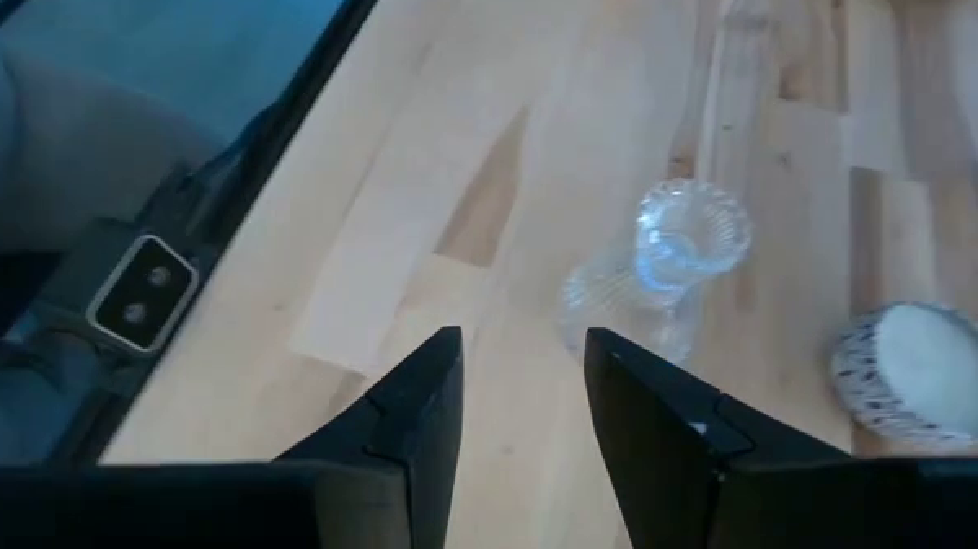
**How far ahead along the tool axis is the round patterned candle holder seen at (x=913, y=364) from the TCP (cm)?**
Around 9.9 cm to go.

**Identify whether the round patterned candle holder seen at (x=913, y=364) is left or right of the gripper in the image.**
The answer is right.

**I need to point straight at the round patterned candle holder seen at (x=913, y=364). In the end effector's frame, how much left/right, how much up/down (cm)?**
It's 17.4 cm to the right and 6.7 cm down in the gripper's frame.

